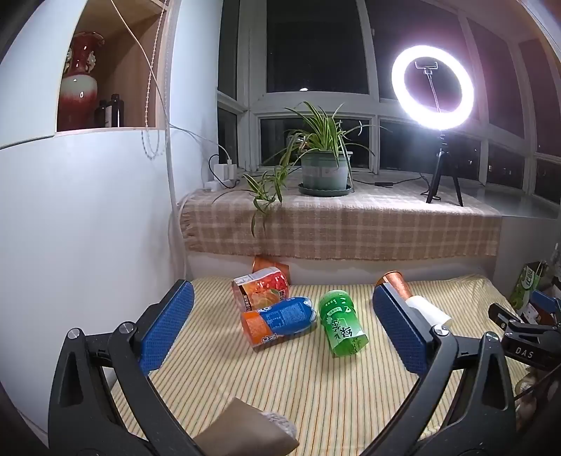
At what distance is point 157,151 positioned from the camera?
1.464 feet

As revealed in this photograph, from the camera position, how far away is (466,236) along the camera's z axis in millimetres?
432

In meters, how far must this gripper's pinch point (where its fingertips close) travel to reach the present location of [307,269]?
0.412

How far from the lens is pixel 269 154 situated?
122.8 centimetres

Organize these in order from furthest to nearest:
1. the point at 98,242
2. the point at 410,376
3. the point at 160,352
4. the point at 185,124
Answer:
the point at 185,124, the point at 98,242, the point at 410,376, the point at 160,352

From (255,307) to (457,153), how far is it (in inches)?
59.90

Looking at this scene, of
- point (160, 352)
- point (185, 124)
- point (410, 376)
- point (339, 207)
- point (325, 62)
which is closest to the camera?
point (160, 352)

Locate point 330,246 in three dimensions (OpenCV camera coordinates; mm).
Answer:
(116, 56, 500)

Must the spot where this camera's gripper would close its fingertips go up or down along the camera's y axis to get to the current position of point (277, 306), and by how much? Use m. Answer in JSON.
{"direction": "down", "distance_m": 0.111}

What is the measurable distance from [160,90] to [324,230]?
1.799 feet

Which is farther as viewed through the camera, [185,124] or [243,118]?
[243,118]

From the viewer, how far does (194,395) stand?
22.9 cm

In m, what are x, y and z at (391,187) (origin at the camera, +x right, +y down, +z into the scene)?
(0.388, -0.123, 0.683)

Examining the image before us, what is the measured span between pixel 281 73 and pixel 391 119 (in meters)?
0.686

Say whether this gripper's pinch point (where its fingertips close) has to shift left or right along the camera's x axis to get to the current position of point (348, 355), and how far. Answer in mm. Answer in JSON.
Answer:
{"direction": "right", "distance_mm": 116}

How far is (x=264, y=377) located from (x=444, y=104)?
775mm

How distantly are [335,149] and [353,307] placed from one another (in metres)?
0.373

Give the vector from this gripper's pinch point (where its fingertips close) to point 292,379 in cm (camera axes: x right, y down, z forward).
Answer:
(1.8, 20.7, 14.0)

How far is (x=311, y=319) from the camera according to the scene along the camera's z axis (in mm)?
355

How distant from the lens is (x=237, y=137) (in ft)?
3.735

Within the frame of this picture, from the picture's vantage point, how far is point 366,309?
1.356 ft

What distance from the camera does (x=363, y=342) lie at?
295mm

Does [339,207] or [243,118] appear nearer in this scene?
[339,207]

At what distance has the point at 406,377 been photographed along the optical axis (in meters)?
0.236

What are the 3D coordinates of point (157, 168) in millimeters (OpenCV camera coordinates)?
(-301, -133, 455)

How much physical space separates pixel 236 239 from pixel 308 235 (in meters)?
0.177

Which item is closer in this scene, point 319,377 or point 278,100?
point 319,377
